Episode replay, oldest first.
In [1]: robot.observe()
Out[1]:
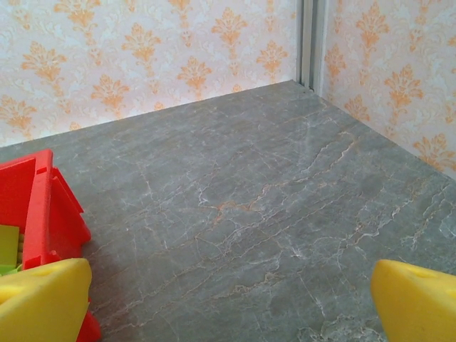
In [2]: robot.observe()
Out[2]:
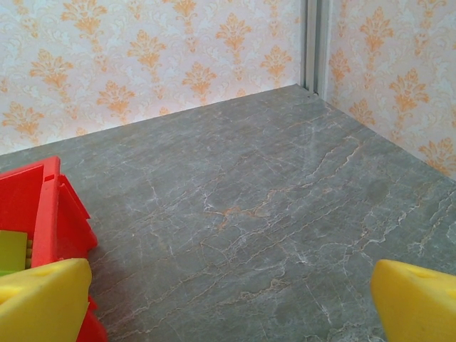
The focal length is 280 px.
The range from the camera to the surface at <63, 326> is 8 centimetres.
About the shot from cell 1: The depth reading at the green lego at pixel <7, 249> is 20 centimetres.
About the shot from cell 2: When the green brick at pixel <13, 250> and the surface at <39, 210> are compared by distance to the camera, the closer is the surface at <39, 210>.
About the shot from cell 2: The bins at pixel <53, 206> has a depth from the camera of 17 centimetres.
